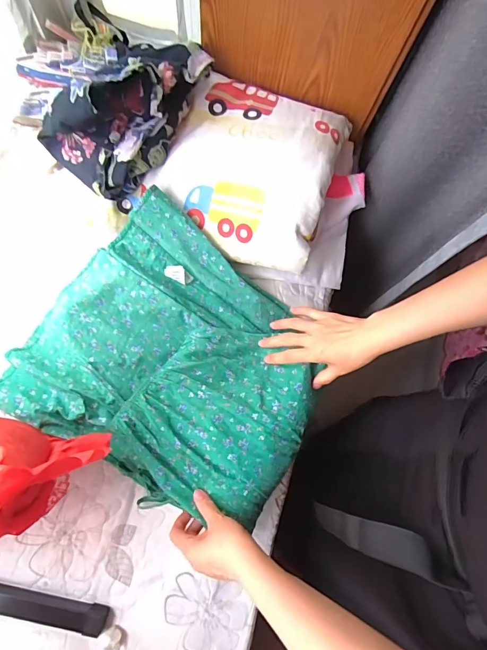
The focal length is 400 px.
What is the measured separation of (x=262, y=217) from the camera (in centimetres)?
56.3

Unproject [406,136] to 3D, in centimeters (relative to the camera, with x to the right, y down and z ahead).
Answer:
(23.1, -26.7, 56.2)

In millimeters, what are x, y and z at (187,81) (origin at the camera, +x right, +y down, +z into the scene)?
(-82, -356, 580)

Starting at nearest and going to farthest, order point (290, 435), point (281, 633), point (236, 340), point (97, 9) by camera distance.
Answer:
1. point (281, 633)
2. point (290, 435)
3. point (236, 340)
4. point (97, 9)

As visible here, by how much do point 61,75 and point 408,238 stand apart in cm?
68.0

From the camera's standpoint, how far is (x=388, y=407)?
66.7 centimetres

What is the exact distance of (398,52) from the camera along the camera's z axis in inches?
21.56

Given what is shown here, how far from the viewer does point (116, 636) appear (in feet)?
1.706

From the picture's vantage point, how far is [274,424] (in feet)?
1.741

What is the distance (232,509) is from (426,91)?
23.13 inches

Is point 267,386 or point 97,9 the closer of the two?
point 267,386

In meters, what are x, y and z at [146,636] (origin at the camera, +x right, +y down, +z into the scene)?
(-0.129, 0.413, 0.526)

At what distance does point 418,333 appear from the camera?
1.503 ft

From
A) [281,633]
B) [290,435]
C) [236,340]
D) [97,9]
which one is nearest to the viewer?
[281,633]

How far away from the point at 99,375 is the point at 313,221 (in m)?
0.374

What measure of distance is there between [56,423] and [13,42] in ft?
2.107

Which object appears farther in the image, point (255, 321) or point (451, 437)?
point (255, 321)

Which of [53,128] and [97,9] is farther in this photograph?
[97,9]

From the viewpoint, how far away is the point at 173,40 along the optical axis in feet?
2.309

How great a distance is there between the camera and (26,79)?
0.669 metres

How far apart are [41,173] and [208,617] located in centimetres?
72.1

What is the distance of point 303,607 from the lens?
14.22 inches
